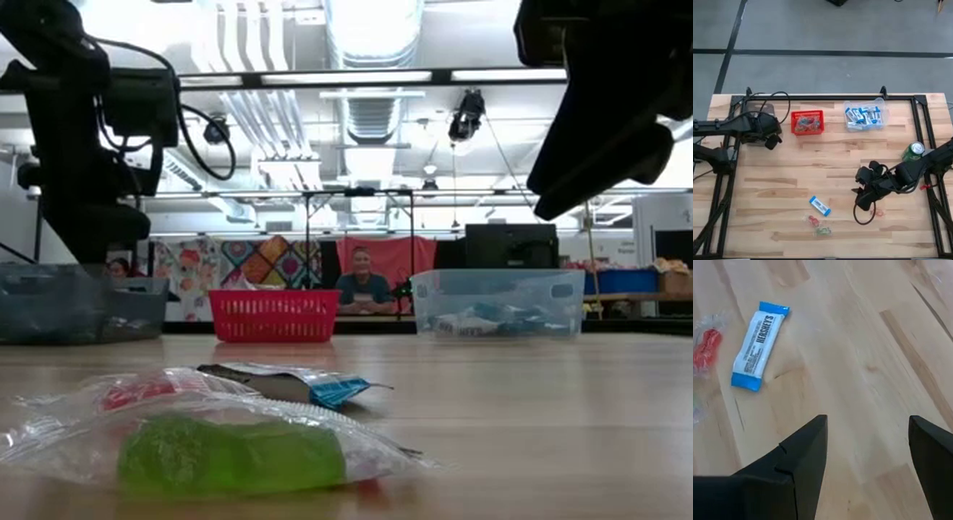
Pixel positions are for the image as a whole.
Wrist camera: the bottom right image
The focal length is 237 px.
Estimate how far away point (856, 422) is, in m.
0.205
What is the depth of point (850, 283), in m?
0.248
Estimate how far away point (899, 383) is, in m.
0.209
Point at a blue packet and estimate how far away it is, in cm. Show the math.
Location: (759, 345)
Edges: (742, 388), (774, 304)
Apparent size = √((774 - 742)² + (388 - 304)²) = 90 px
True size ≈ 9.4 cm
Distance = focal length × true size / apparent size = 237 × 9.4 / 90 = 24.8 cm
